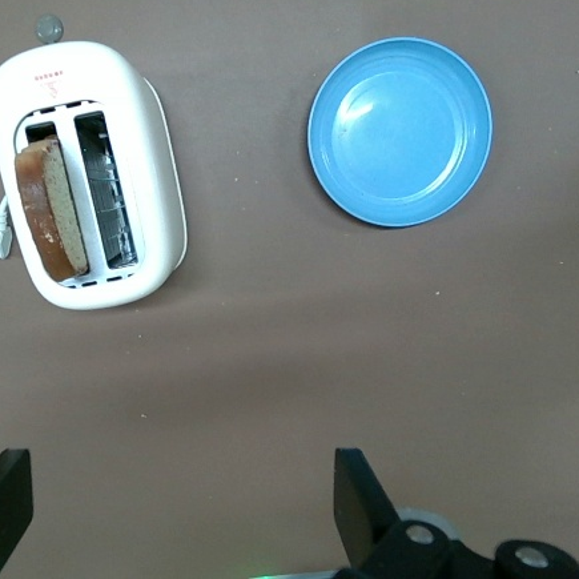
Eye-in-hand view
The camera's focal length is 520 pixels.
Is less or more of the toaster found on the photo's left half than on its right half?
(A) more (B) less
A
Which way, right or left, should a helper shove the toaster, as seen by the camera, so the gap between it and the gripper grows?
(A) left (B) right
A
